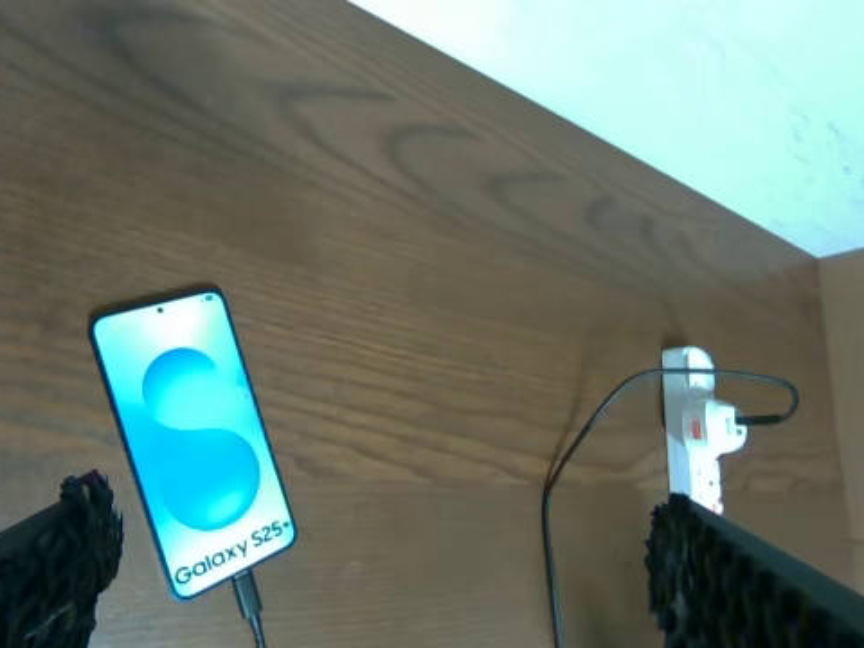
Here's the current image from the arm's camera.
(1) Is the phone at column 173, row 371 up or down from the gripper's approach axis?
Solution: down
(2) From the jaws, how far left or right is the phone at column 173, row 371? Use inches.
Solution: 4.5 inches to the left
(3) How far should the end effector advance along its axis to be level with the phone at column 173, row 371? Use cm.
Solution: 20.4 centimetres
